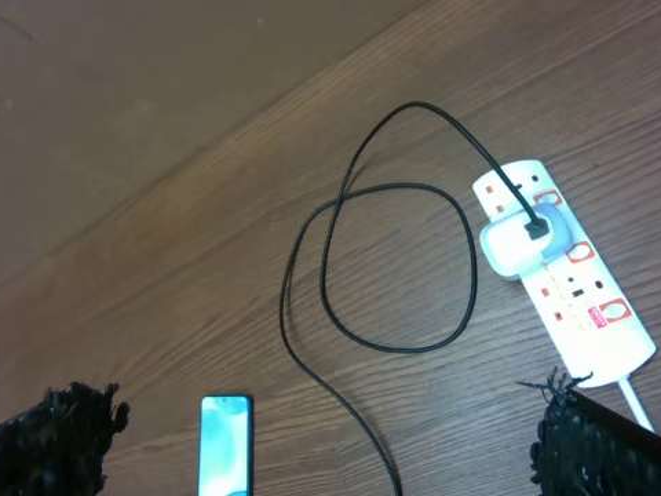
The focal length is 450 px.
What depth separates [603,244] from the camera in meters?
0.394

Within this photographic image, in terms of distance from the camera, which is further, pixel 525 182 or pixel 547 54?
pixel 547 54

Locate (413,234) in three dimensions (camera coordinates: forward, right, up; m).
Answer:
(0.482, 0.090, 0.014)

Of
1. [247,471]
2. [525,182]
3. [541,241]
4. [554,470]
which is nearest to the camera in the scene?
[554,470]

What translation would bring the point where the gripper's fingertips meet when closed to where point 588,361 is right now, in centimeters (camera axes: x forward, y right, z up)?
(26.2, 20.8, -5.7)

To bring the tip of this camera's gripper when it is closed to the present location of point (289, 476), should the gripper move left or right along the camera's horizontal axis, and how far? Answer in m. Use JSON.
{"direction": "left", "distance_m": 0.044}

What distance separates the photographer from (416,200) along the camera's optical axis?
19.33 inches

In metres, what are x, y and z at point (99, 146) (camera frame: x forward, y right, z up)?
(0.622, -0.323, 0.142)

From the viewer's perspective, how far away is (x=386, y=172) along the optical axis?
517 mm

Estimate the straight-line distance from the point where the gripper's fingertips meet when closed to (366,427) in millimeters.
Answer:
392

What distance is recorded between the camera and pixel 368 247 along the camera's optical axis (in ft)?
1.657

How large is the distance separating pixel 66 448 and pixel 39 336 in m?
0.828

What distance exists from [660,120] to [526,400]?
0.911 ft

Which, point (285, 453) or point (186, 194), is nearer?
point (285, 453)

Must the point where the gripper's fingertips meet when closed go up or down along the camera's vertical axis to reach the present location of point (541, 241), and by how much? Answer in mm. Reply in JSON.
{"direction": "up", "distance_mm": 39}

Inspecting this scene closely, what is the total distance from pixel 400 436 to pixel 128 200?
564 millimetres

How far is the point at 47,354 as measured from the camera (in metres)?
0.739

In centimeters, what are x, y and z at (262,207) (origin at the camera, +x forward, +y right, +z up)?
(59.4, -9.0, 5.4)

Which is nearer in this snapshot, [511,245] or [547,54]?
[511,245]

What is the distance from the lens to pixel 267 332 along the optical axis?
54.1cm

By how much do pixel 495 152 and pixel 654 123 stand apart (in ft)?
0.452

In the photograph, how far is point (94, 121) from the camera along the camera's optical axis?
58.2 centimetres

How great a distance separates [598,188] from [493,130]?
11.8cm

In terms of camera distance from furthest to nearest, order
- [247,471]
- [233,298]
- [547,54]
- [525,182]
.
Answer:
[233,298] > [247,471] > [547,54] > [525,182]

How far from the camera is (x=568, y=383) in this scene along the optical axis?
1.255 ft

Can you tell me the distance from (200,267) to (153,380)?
16.7 cm

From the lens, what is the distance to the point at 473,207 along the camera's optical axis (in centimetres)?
45.9
